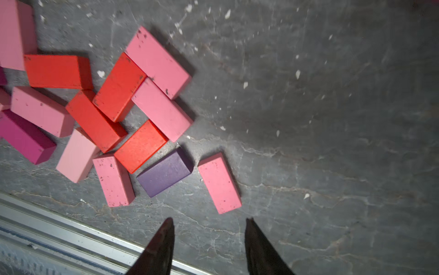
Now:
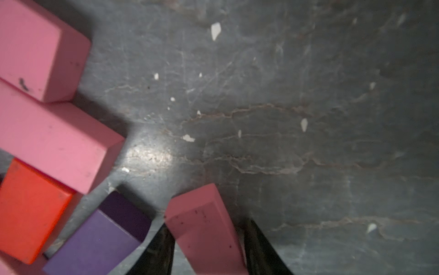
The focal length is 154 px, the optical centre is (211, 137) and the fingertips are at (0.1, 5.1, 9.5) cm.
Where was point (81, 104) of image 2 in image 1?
[178, 102]
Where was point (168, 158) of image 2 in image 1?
[210, 136]
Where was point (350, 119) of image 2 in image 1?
[299, 135]
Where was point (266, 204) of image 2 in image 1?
[254, 170]
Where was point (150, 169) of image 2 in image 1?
[200, 139]
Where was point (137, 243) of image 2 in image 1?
[187, 172]
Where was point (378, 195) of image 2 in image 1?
[311, 177]
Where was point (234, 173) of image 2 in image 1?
[241, 150]
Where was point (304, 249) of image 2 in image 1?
[270, 202]
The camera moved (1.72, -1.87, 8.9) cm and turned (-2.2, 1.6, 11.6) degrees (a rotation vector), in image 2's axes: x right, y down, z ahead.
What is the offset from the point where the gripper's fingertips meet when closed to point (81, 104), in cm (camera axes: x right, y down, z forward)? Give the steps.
Match in image 1: (178, 102)
Lens distortion: small
Corrected for the turn = (178, 102) rotated by (2.2, -1.6, -11.6) degrees = (166, 103)
Parallax in x = 166 - 81 = 85 px
Pixels from centre = 166 - 211 = -45 px
Depth = (focal length * move right - pixels from centre * move ahead) / parallax = (154 * 1.72 - (-45) * 8.9) / 85 = (264.88 - (-400.5)) / 85 = 665.38 / 85 = 7.8 cm
Right of the camera = (x - centre x) * depth / focal length = (81 - 211) * 7.8 / 154 = -6.6 cm
Down from the camera = (y - centre y) * depth / focal length = (104 - 137) * 7.8 / 154 = -1.7 cm
From the fingertips = (right, down, depth) - fingertips = (-6.6, -1.7, 7.8) - (0.1, 5.1, 9.5) = (-6.7, -6.8, -1.7) cm
Between the fingers? no
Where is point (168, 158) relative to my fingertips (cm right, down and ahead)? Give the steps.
Match in image 1: (210, 136)
Lens distortion: small
Corrected for the turn = (210, 136) rotated by (2.2, -1.6, -11.6) degrees = (205, 131)
Parallax in x = 205 - 168 = 37 px
Pixels from centre = 205 - 211 = -6 px
Depth = (focal length * move right - pixels from centre * move ahead) / parallax = (154 * 1.72 - (-6) * 8.9) / 37 = (264.88 - (-53.4)) / 37 = 318.28 / 37 = 8.6 cm
Right of the camera = (x - centre x) * depth / focal length = (168 - 211) * 8.6 / 154 = -2.4 cm
Down from the camera = (y - centre y) * depth / focal length = (158 - 137) * 8.6 / 154 = 1.2 cm
From the fingertips = (right, down, depth) - fingertips = (-2.4, 1.2, 8.6) - (0.1, 5.1, 9.5) = (-2.5, -3.9, -0.9) cm
Between the fingers? no
